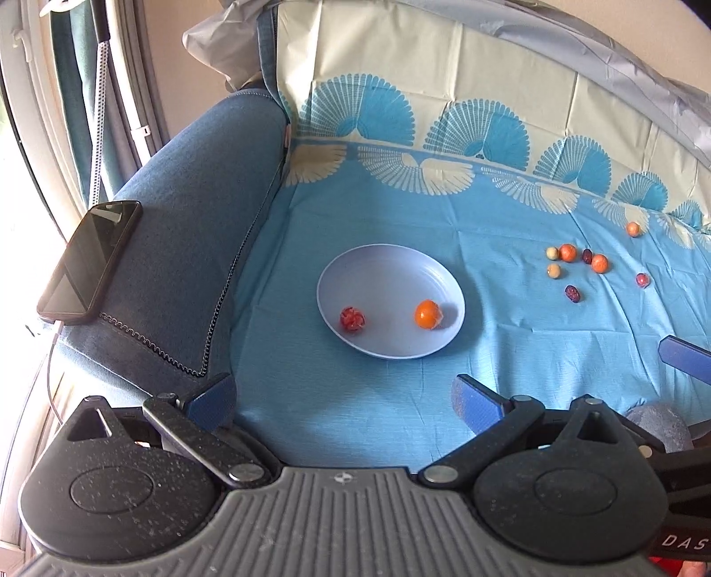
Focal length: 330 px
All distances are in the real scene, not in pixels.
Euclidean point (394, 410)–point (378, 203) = 39.5 cm.
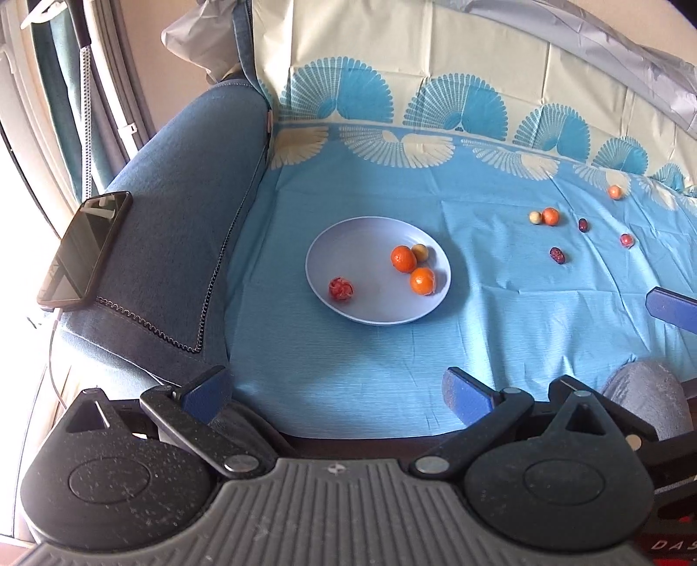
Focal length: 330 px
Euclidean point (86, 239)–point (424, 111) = 70.9 cm.
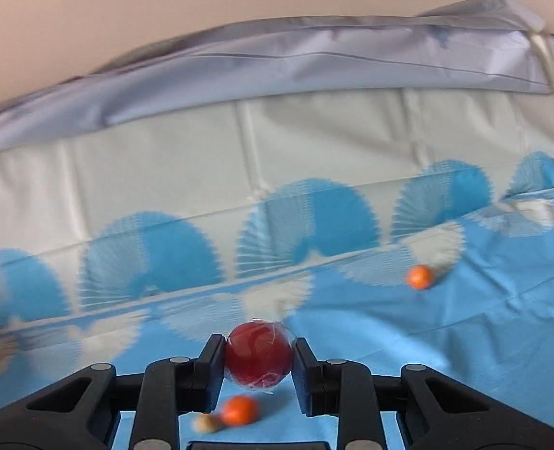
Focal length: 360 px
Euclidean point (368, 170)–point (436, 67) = 26.8 cm.
